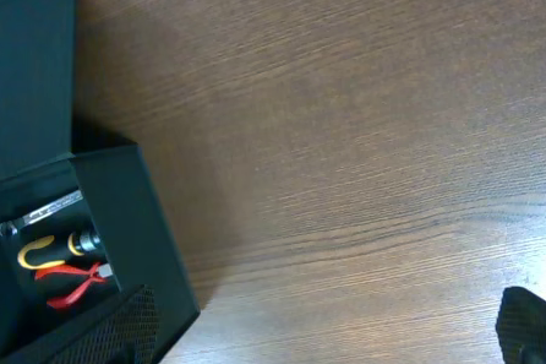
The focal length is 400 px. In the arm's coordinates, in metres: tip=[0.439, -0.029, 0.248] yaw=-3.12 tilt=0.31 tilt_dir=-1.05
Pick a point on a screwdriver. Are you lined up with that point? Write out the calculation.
Screwdriver: pixel (49, 251)
Spot straight below the gripper: (373, 154)
Gap right in the image ~ -0.309 m
Gap up in the image ~ -0.100 m
Image right, in the arm's axes = (cos(yaw), sin(yaw)) = (cos(-3.12), sin(-3.12)) = (-1.000, -0.022)
Image up, in the arm's axes = (-sin(yaw), cos(yaw)) = (0.022, -1.000)
Move = gap right * image right + gap up * image up = -0.309 * (-1.000, -0.022) + (-0.100) * (0.022, -1.000) = (0.307, 0.107) m
Target = tip + move = (0.439, -0.029) + (0.307, 0.107) = (0.746, 0.078) m
Distance to move = sqrt(0.307**2 + 0.107**2) = 0.325 m
Lined up (within 0.02 m)? 0.325 >= 0.02, so no
